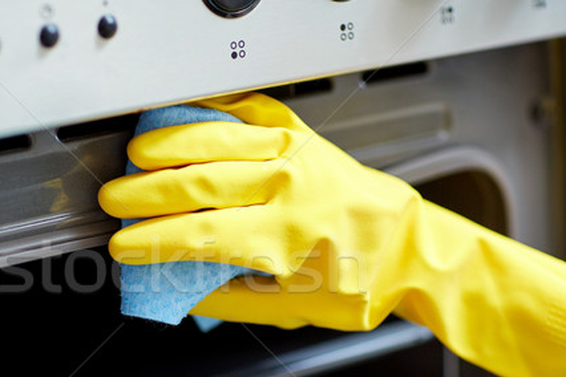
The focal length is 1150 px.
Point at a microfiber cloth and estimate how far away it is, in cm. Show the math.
Location: (172, 278)
Edge pixels: (169, 323), (180, 105)
Span in pixels = √((180 - 169)² + (323 - 105)²) = 218 px
Actual span ≈ 10.5 cm
Distance = focal length · actual span / span in pixels = 1150 · 10.5 / 218 = 55.4 cm
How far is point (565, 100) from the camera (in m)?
0.69
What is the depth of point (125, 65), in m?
0.52
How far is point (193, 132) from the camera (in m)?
0.54
